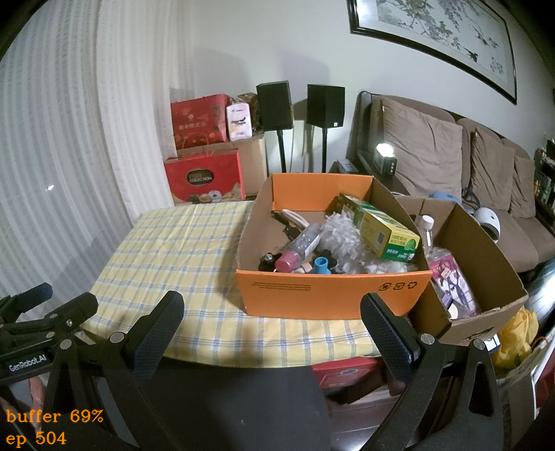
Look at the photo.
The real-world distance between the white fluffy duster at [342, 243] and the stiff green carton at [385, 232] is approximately 8 cm.
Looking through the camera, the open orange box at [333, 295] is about 23 cm away.
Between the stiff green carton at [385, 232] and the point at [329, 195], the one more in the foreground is the stiff green carton at [385, 232].
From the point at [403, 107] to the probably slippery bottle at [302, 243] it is 99 cm.
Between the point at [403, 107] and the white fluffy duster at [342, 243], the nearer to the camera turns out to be the white fluffy duster at [342, 243].
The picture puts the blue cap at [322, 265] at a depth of 26 cm.
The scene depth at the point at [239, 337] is 25 cm.
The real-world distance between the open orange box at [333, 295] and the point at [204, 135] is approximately 79 cm.
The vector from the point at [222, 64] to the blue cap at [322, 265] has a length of 121 cm.
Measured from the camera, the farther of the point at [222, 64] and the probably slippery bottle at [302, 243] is the point at [222, 64].
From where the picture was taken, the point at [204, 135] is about 77 cm away.
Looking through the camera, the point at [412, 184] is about 82 cm away.
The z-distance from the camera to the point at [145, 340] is 6 cm.
